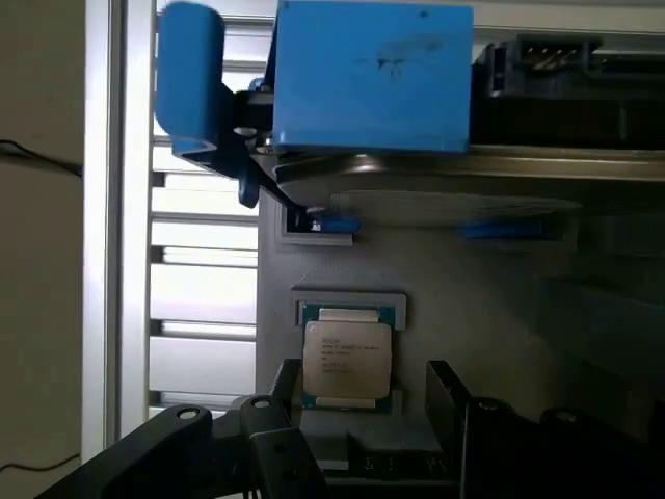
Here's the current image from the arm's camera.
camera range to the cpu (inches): 7.6
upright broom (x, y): no upright broom in this image
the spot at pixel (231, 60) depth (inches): 8.2
